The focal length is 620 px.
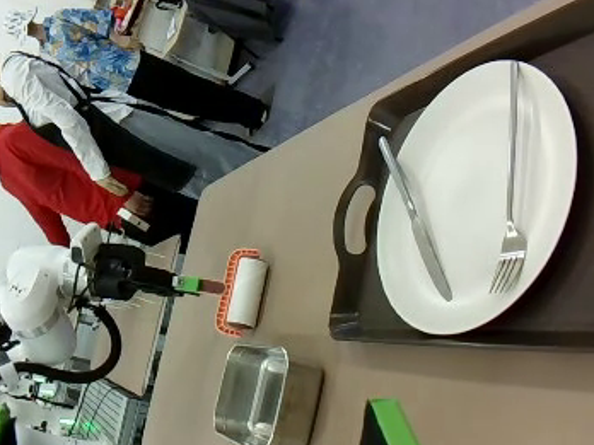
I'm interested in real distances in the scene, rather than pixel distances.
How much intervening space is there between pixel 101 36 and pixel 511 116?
373.5 centimetres

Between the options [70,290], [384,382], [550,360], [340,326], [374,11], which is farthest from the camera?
[374,11]

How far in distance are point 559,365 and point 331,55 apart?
2918 millimetres

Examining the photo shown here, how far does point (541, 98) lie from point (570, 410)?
0.831ft

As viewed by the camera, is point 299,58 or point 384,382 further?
point 299,58

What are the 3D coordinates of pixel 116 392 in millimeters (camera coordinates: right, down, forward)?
(-680, 655, 2241)

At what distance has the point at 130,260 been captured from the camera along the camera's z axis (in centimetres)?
95.3

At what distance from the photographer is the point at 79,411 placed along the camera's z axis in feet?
8.944

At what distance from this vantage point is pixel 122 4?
414.2 cm

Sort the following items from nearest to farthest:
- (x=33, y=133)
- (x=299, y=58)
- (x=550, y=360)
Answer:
(x=550, y=360) → (x=33, y=133) → (x=299, y=58)

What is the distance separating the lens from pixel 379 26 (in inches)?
109.70

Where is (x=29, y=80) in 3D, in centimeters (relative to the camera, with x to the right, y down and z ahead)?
(-87.2, -48.2, 189.0)

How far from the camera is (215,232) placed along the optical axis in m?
1.216

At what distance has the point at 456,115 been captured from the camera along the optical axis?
603mm

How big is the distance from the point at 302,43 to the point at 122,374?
228.0cm

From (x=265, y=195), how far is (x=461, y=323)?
23.12 inches

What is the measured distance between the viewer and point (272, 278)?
3.021ft

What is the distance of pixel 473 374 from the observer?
0.509 m

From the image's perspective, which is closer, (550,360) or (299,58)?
(550,360)

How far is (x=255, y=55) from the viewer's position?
4491 mm

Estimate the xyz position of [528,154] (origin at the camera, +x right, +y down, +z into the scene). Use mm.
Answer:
(197, -58, 503)

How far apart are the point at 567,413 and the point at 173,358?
927mm

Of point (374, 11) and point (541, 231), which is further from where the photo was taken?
point (374, 11)
